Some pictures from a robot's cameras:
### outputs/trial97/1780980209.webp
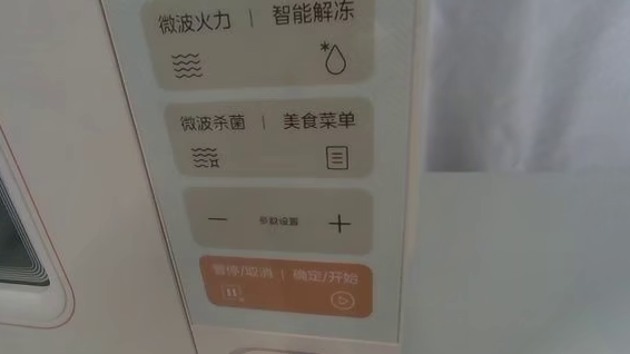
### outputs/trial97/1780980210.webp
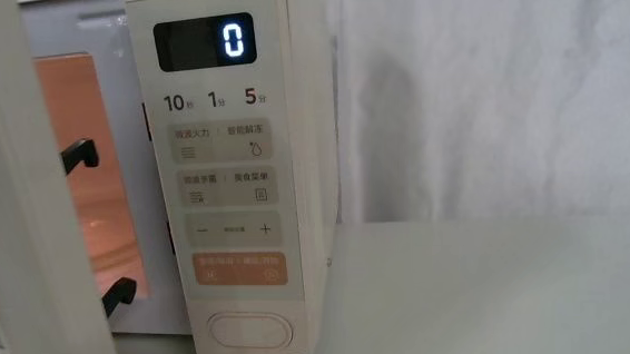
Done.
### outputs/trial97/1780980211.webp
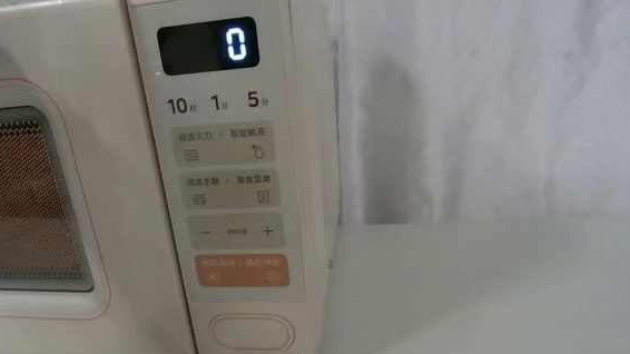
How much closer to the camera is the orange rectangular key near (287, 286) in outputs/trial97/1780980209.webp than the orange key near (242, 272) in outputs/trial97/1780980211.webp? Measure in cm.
12.3 cm
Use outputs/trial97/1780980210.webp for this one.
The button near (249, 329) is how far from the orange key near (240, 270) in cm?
4.5 cm
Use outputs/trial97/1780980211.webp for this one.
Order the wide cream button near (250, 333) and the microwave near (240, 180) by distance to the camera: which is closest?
The microwave
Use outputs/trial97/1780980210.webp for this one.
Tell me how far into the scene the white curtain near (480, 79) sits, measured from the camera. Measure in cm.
52.4 cm
